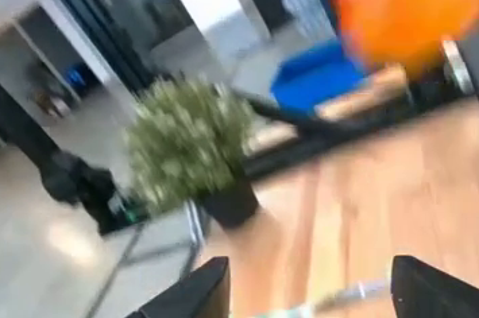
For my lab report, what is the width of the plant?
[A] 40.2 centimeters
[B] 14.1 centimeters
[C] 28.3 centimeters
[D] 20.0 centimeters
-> [B]
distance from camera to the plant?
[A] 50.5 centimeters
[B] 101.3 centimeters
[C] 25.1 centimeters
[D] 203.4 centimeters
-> [A]
